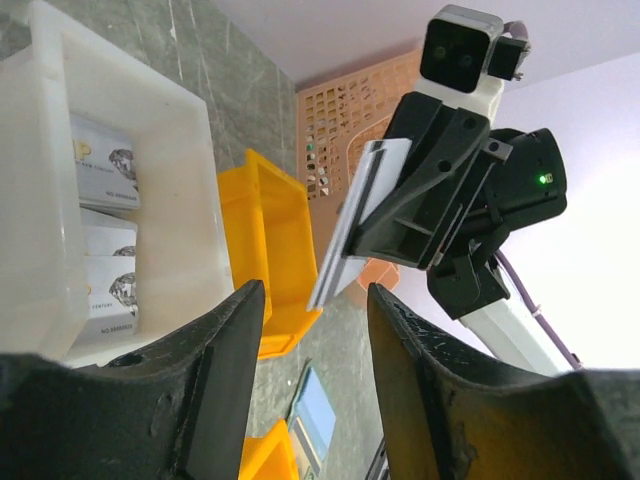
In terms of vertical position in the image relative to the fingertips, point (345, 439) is further down.
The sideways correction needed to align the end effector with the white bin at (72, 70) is 13.0 cm to the left.
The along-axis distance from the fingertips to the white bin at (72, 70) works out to 11.3 cm.
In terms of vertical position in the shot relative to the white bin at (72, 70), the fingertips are further down.
